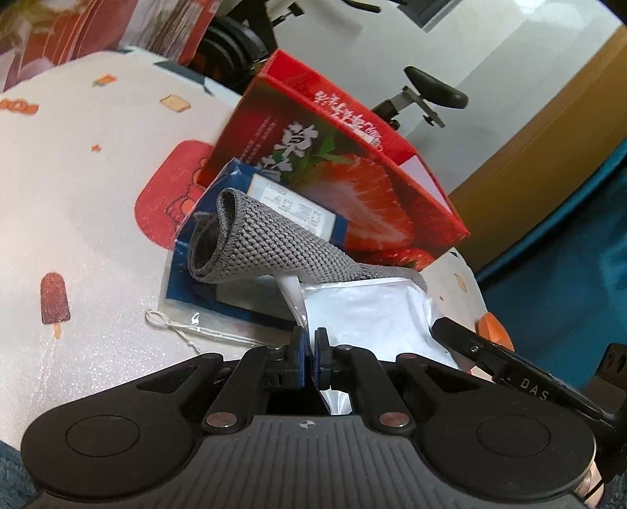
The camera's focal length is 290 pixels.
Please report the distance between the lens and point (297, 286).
6.4 in.
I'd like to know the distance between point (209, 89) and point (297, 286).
17.7 in.
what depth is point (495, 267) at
35.7 in.
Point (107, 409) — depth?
2.1 in.
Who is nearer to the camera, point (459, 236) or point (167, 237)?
Point (167, 237).
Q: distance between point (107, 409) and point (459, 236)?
14.7 in.
